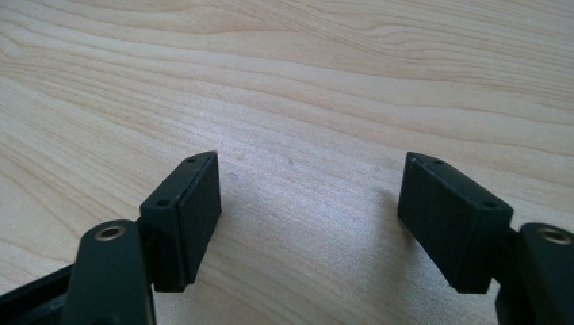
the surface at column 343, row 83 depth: 17.9 cm
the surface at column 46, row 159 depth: 16.7 cm
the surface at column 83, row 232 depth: 14.6 cm
